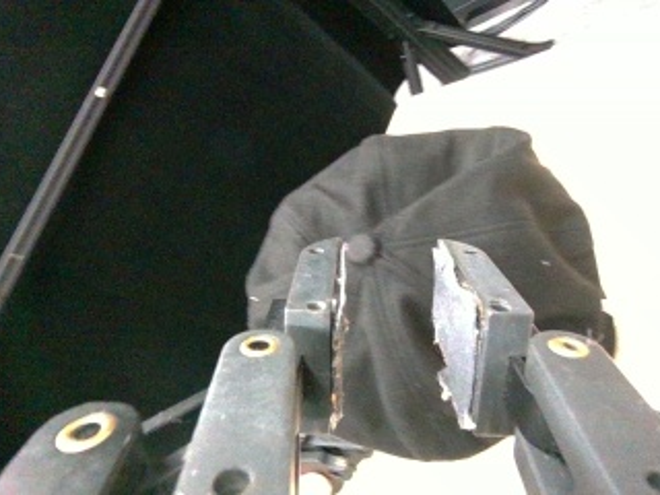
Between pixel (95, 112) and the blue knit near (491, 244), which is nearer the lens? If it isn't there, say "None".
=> None
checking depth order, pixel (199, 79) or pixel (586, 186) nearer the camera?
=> pixel (586, 186)
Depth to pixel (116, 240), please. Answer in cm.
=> 112.1
